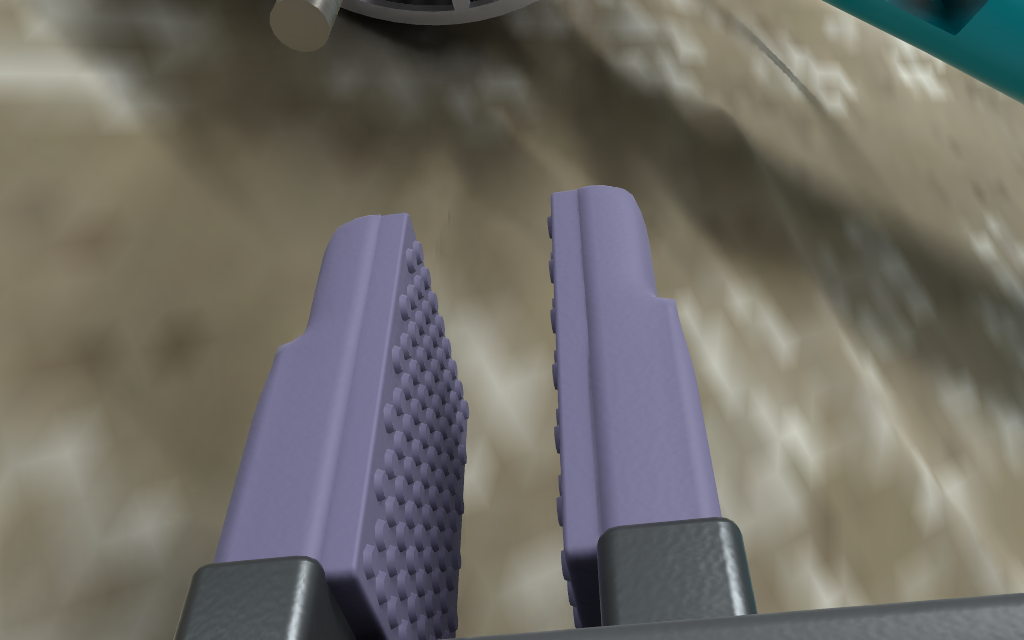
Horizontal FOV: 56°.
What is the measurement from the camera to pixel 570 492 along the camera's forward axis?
84 mm

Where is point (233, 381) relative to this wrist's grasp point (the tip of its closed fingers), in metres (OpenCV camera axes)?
(-0.044, 0.011, 0.026)

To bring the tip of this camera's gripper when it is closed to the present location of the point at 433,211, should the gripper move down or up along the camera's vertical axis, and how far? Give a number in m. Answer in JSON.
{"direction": "up", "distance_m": 0.020}

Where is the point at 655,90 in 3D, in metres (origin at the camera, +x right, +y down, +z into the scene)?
(0.040, -0.064, 0.272)

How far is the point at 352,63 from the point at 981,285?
0.22 meters

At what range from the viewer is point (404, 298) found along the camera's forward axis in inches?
4.30

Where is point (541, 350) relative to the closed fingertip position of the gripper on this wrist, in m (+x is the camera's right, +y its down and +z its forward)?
(0.007, 0.007, 0.062)

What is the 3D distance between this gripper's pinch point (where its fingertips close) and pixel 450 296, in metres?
0.06

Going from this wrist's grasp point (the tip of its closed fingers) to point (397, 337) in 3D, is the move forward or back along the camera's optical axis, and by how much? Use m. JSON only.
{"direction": "back", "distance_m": 0.025}

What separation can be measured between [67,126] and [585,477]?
12.5 centimetres

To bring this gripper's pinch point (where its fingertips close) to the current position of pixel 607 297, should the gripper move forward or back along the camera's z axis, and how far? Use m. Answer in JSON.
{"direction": "back", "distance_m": 0.031}

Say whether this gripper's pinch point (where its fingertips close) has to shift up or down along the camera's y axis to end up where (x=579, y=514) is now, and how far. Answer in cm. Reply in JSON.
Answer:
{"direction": "down", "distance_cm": 1.7}

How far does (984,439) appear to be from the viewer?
27.1 cm

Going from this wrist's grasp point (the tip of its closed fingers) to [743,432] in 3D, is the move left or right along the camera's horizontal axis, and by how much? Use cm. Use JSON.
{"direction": "right", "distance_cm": 5.3}

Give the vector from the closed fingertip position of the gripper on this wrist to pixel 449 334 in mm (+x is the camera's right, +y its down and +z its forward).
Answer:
(-11, 4, 55)

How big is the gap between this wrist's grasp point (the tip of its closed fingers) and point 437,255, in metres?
0.06

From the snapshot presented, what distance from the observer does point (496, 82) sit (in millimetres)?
238

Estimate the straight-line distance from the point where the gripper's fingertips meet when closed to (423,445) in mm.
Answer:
27

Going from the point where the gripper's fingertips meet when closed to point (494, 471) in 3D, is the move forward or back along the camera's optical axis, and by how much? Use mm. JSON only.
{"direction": "forward", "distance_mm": 44}

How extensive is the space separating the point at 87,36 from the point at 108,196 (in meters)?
0.04
